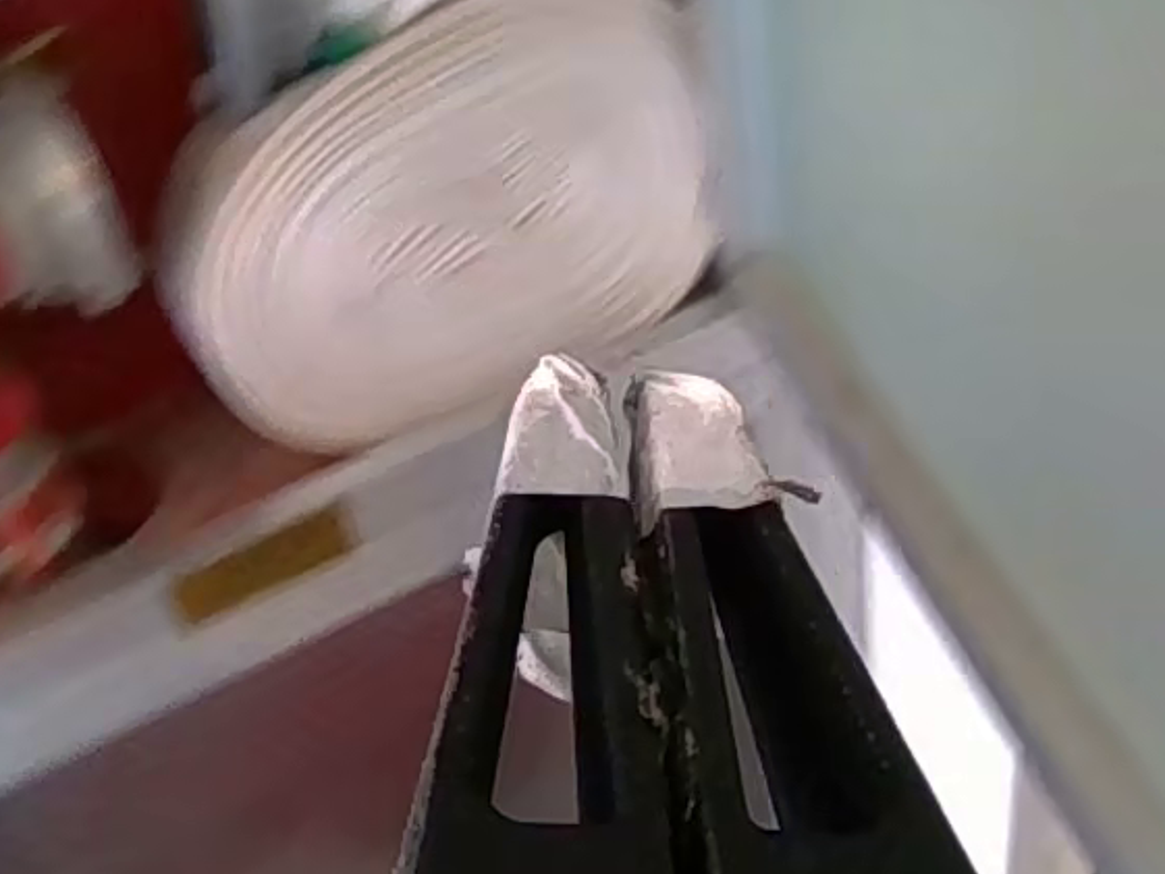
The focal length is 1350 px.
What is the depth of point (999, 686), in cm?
46.5
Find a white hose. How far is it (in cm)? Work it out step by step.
Pixel: (443, 216)
Opposite edges: (200, 362), (694, 78)
Size in the image = √((694 - 200)² + (362 - 78)²) = 570 px
Actual size ≈ 26.0 cm
Depth = focal length × actual size / size in the image = 1350 × 26.0 / 570 = 61.6 cm
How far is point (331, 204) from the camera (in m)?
0.586
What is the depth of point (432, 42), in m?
0.575
